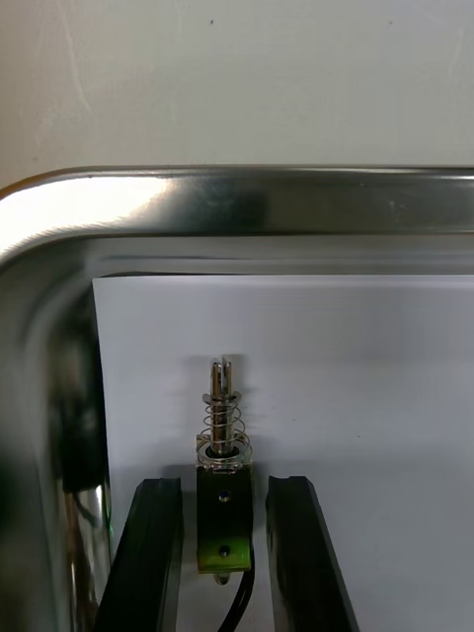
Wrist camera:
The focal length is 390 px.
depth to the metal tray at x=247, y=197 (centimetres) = 7
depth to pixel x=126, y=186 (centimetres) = 7
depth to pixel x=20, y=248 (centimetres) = 7
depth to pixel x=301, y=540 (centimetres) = 8
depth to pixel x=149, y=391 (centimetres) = 10
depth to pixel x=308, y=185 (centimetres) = 7
